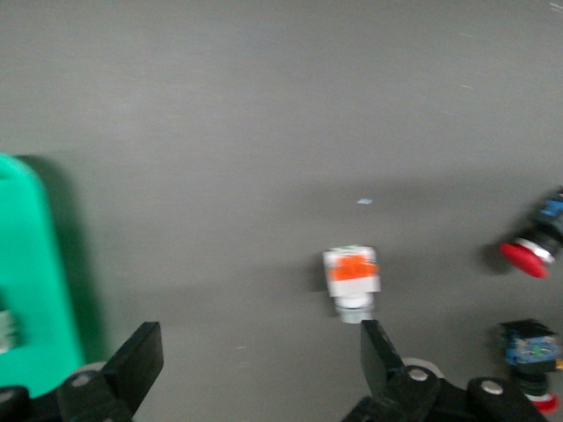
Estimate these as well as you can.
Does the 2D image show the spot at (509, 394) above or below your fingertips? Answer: The spot at (509, 394) appears below the fingertips in the 2D image.
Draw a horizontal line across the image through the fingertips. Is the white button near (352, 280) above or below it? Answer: In the image, the white button near (352, 280) is above the fingertips.
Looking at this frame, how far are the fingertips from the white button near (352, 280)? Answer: That's about 0.141 meters.
